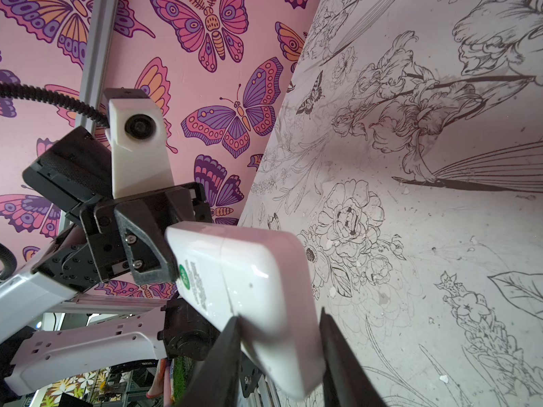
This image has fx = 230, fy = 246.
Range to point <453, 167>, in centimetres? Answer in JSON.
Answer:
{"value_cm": 19.5}
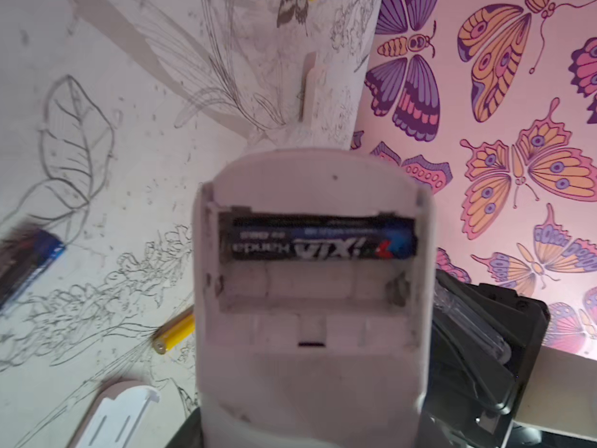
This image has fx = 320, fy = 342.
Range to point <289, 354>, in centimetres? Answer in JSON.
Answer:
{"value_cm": 7.1}
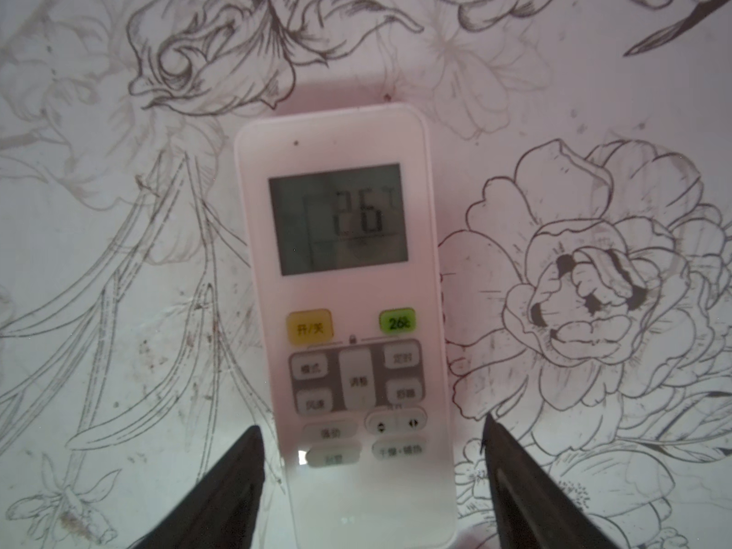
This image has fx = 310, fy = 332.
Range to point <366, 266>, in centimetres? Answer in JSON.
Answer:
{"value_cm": 9.3}
